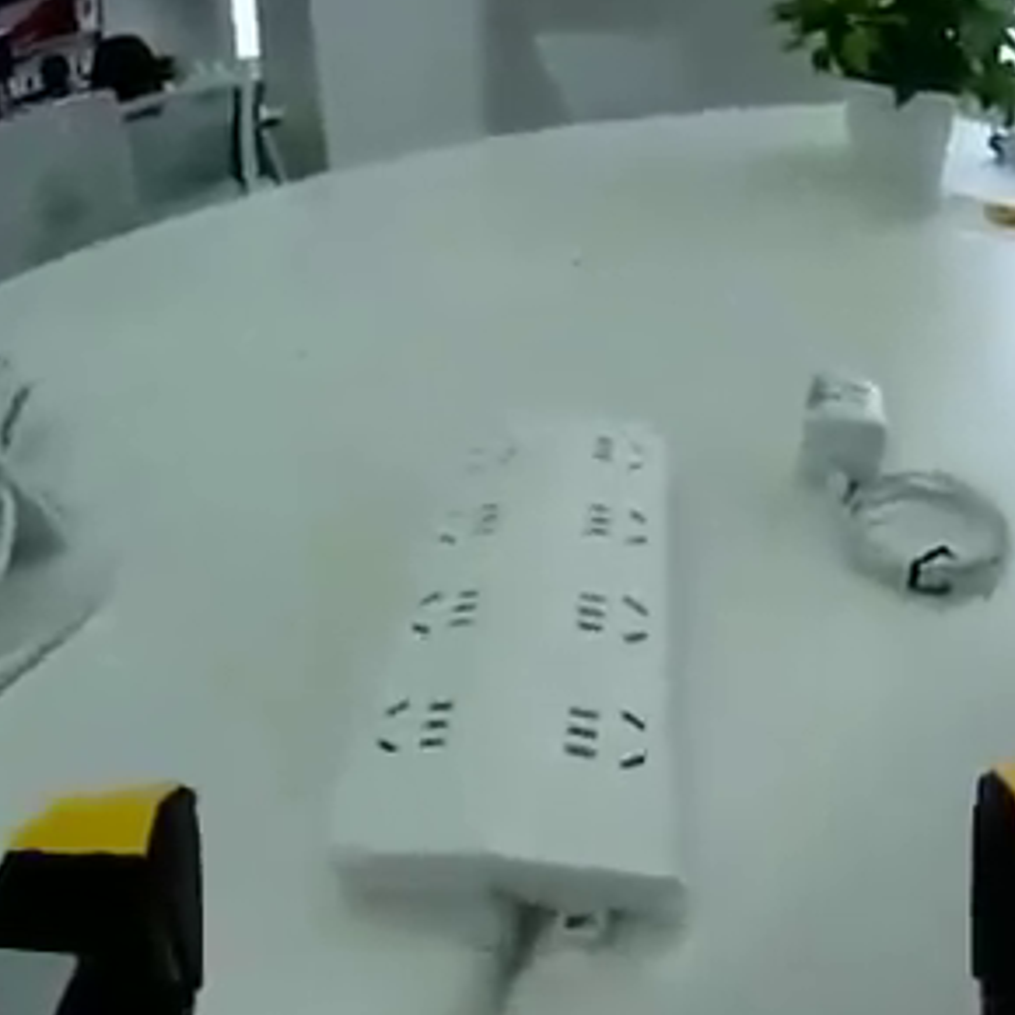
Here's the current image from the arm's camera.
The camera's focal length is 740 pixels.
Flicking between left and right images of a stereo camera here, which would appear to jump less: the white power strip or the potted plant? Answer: The potted plant
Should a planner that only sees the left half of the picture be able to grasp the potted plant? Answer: No
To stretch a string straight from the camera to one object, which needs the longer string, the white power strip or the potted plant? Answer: The potted plant
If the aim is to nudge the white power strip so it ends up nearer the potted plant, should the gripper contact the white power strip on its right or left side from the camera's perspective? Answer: Left
